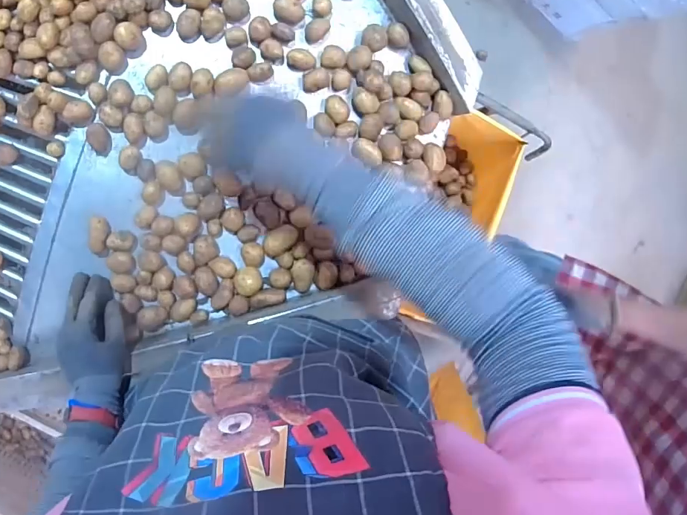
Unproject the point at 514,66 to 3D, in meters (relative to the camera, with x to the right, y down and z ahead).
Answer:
(0.653, -0.660, 1.484)

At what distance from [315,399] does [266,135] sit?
0.201 m

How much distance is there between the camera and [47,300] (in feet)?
1.671

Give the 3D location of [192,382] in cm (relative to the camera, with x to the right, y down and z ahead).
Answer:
(-11.4, 10.0, 33.6)

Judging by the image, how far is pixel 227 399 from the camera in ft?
1.000

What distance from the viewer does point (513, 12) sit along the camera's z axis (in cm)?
144.6

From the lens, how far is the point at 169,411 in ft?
0.986

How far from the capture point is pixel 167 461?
0.250 meters

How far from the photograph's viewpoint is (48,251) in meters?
0.501

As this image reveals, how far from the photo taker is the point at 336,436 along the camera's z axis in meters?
0.256

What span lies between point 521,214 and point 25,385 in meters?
1.601

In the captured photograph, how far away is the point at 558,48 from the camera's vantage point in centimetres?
150.1

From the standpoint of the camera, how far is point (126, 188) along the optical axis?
51.9cm

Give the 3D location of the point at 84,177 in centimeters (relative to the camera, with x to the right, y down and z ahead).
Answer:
(-31.8, -9.7, 49.4)
